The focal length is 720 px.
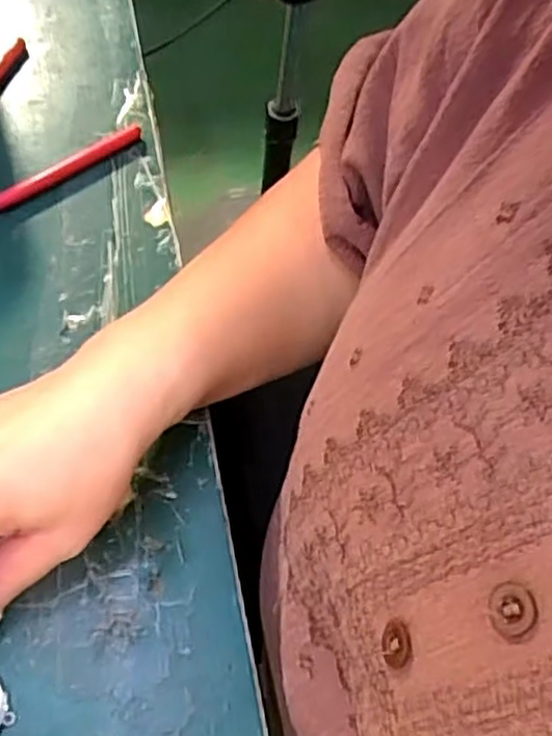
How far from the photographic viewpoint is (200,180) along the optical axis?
1.580m

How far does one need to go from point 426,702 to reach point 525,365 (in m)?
0.094

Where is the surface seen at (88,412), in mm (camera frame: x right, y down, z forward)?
(-71, 17, 268)

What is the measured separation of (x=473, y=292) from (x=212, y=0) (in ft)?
6.176

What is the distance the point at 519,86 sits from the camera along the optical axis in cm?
20.9

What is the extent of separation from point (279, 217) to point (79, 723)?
0.798ft

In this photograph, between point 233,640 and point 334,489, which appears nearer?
point 334,489

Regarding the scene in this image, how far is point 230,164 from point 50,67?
1168mm

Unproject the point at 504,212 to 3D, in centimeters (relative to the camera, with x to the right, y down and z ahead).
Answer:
(6.4, -4.3, 20.5)

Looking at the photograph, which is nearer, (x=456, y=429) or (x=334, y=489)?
(x=456, y=429)

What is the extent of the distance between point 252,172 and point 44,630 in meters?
1.450

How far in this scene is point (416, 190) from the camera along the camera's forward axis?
0.871 feet

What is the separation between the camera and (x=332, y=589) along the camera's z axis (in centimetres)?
24.0

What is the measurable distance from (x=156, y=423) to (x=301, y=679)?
11.3cm

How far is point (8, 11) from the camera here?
0.481 m

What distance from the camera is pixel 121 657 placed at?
297mm

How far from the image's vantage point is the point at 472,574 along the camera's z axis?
0.631 ft

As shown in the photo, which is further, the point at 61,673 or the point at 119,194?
the point at 119,194

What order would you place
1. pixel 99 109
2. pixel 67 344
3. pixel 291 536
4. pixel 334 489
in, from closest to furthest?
pixel 334 489 → pixel 291 536 → pixel 67 344 → pixel 99 109

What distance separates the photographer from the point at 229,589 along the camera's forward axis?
31.5 centimetres

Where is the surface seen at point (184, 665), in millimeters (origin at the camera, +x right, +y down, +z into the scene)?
(-39, 126, 297)

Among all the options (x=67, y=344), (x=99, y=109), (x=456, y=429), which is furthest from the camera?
(x=99, y=109)

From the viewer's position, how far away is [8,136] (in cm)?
43.2
